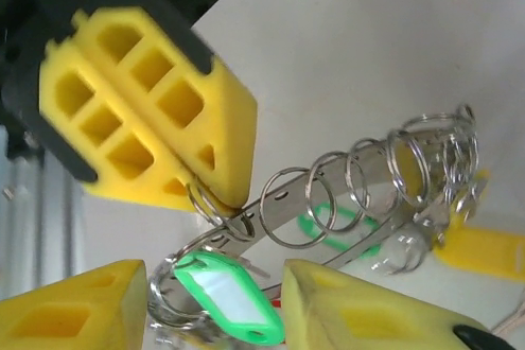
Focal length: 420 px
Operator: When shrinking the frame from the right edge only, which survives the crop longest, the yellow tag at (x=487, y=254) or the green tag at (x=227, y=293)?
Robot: the green tag
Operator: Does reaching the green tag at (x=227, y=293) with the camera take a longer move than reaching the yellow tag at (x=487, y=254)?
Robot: no
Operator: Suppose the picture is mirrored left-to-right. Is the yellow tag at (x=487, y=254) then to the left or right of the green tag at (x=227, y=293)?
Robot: left
